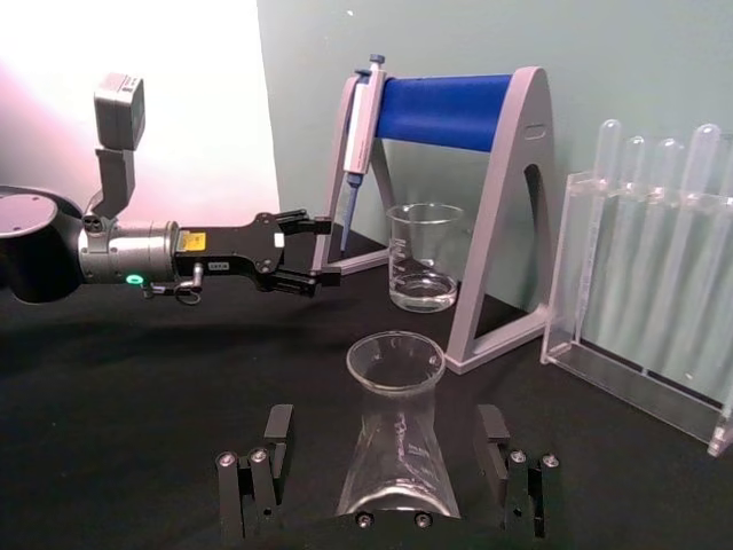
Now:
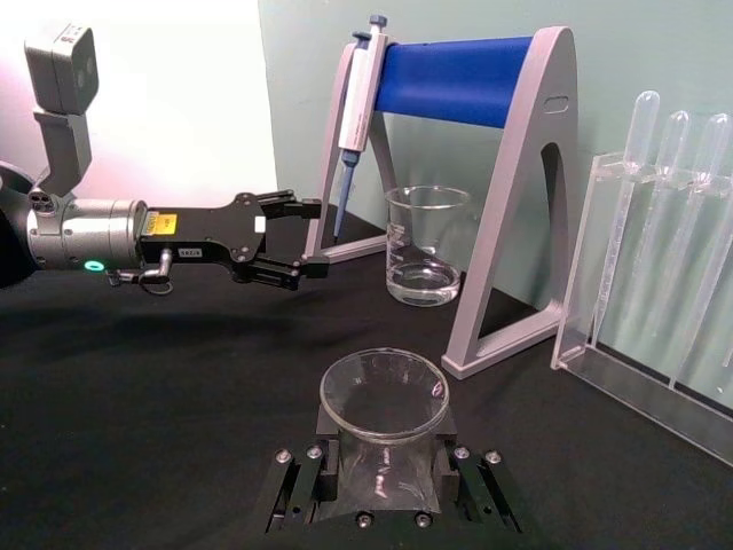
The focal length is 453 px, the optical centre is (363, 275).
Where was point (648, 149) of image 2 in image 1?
[613, 168]
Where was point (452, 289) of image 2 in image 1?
[450, 296]
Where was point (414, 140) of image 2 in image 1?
[410, 162]
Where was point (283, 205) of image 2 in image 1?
[297, 223]
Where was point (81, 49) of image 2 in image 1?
[137, 96]
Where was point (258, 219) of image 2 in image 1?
[277, 235]
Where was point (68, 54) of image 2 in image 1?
[128, 101]
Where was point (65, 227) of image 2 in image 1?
[111, 245]
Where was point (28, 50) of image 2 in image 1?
[97, 100]
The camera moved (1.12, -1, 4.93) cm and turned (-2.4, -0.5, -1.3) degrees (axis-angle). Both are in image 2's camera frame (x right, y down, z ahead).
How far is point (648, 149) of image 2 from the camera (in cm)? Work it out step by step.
Same point in image 1: (613, 168)
Lens distortion: small
Without the rotation = (613, 168) rotated by (2.4, 0.5, 1.3) degrees = (624, 153)
Parallax in x = 624 - 648 = -24 px
Pixels from centre = 624 - 363 = 261 px
Depth = (focal length * move right - pixels from centre * move ahead) / parallax = (453 * 1.12 - 261 * 4.93) / (-24) = (507.36 - 1286.73) / (-24) = -779.37 / (-24) = 32.5 cm
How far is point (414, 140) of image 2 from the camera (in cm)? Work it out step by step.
Same point in image 1: (410, 162)
Lens distortion: small
Without the rotation = (410, 162) rotated by (2.4, 0.5, 1.3) degrees = (417, 143)
Parallax in x = 417 - 414 = 3 px, too small to triangulate
Depth ≈ 63.1 cm
